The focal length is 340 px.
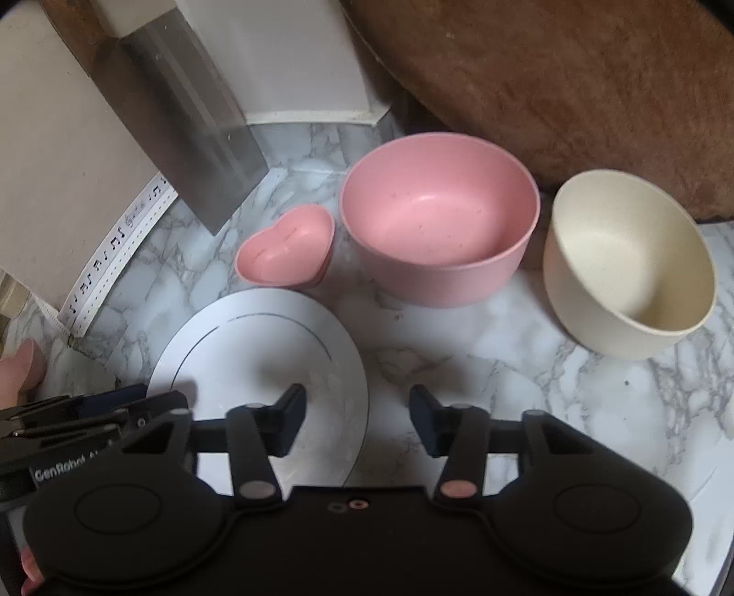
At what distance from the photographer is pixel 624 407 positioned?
14.7 cm

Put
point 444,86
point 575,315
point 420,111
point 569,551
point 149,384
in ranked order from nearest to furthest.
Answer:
1. point 569,551
2. point 575,315
3. point 444,86
4. point 149,384
5. point 420,111

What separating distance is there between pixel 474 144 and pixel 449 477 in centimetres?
19.6

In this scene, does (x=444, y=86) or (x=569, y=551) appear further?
(x=444, y=86)

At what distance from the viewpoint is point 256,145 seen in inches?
11.40

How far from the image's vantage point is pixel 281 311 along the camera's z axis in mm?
215

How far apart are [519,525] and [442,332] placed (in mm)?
156

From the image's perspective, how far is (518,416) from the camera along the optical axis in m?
0.16

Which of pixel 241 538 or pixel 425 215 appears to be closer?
pixel 241 538

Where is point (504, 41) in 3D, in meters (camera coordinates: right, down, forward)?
(0.080, -0.148, 0.131)

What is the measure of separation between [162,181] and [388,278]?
212 mm

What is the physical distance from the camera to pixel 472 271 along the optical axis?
152 mm

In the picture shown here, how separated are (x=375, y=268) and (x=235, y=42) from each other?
22.5 cm

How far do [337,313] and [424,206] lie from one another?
96 mm

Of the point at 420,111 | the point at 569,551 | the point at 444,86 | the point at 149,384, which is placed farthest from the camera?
the point at 420,111

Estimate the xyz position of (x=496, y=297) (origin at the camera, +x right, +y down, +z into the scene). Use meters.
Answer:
(0.084, -0.009, 0.199)

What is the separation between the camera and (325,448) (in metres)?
0.17

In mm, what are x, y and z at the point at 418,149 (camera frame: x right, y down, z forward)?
(38, -106, 204)

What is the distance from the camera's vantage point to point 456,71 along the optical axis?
16.1 centimetres

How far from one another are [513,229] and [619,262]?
88 mm

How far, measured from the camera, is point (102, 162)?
182 mm

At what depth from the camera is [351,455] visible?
16.5 cm

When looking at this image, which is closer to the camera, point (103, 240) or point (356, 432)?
point (356, 432)
